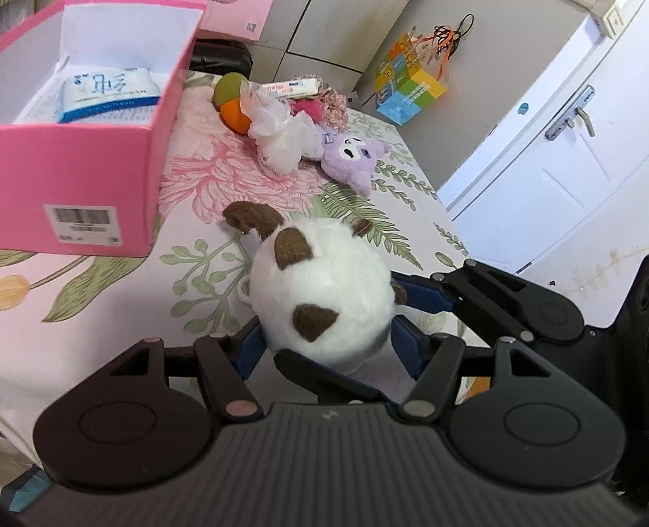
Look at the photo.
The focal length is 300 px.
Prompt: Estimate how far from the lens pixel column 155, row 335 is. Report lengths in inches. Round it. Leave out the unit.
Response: 6

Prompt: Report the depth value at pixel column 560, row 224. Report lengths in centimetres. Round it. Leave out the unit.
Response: 106

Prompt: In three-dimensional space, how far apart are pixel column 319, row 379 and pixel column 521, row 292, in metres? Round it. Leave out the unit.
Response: 0.12

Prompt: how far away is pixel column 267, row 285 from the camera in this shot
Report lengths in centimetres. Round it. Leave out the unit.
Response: 13

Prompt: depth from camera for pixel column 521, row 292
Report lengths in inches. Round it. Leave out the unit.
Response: 6

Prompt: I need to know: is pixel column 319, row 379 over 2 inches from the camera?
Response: Yes

